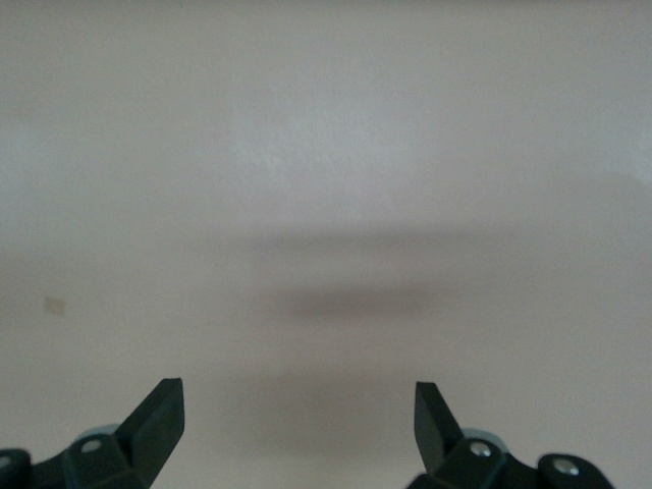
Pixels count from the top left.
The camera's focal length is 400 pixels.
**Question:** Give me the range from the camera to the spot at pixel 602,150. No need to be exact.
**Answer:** About 52cm.

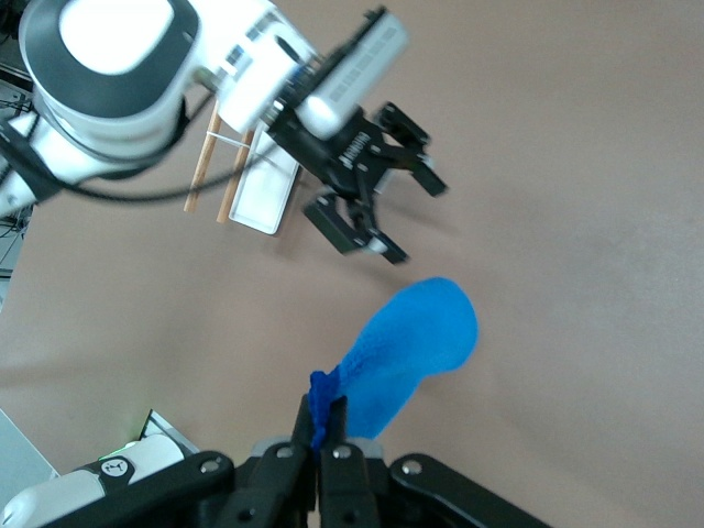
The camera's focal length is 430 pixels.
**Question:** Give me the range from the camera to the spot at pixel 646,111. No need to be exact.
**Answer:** About 50cm.

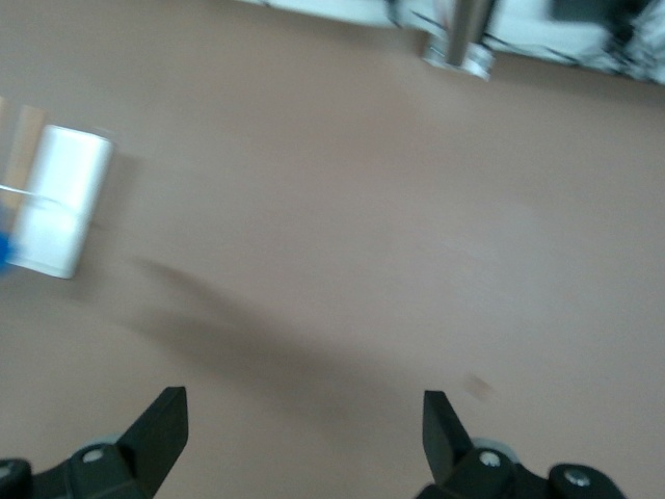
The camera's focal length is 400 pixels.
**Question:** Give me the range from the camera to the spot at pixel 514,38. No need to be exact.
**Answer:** About 53cm.

